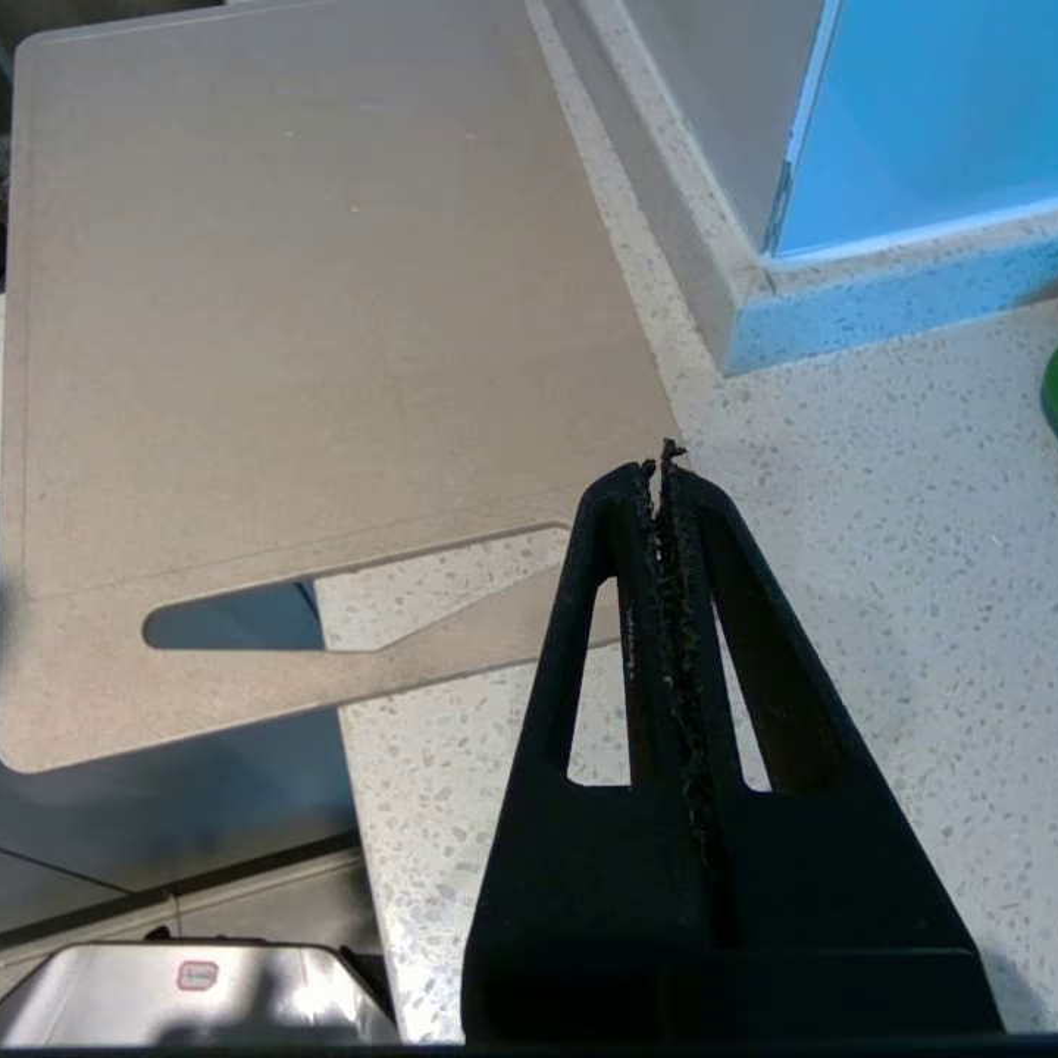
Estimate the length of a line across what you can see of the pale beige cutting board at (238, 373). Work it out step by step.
Physical size ≈ 25.2 cm
Endpoints: (4, 408), (635, 314)
Apparent size = √((635 - 4)² + (408 - 314)²) = 638 px
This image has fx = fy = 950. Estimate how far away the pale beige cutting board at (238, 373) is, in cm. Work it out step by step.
Depth = focal length × physical size / apparent size = 950 × 25.2 / 638 = 37.5 cm
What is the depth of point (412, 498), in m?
0.345
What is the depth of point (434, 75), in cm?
44.6
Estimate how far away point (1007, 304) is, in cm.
38.2
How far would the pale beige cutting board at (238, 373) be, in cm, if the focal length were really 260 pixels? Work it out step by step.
Depth = focal length × physical size / apparent size = 260 × 25.2 / 638 = 10.3 cm
